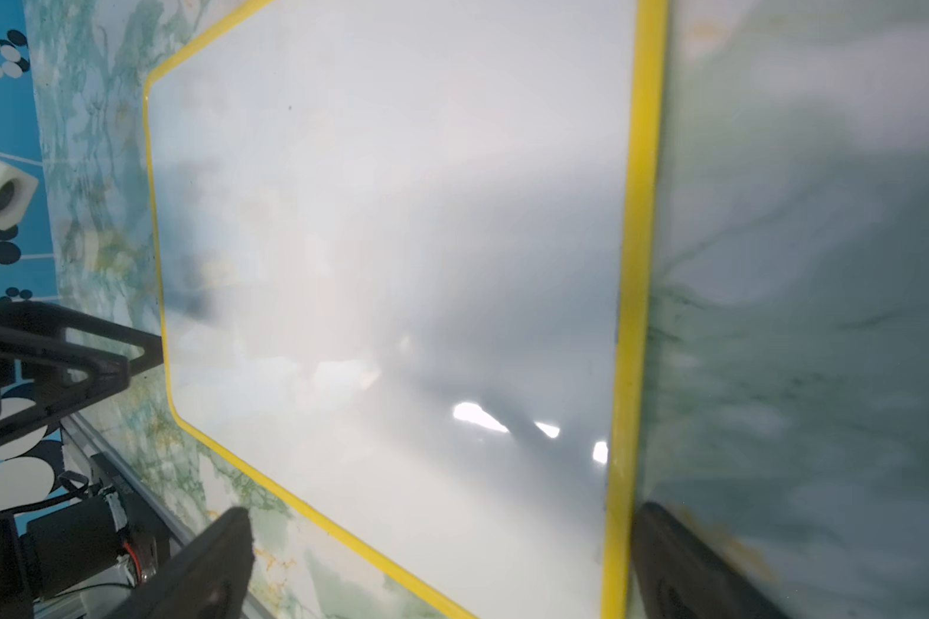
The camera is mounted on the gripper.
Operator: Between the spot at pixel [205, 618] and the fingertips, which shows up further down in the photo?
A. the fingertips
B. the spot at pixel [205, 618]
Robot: B
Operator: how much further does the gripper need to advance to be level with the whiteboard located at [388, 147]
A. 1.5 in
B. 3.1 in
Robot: B
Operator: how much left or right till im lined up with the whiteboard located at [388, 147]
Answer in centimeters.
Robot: 1.5 cm to the left
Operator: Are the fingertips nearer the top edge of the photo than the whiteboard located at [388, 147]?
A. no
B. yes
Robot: A
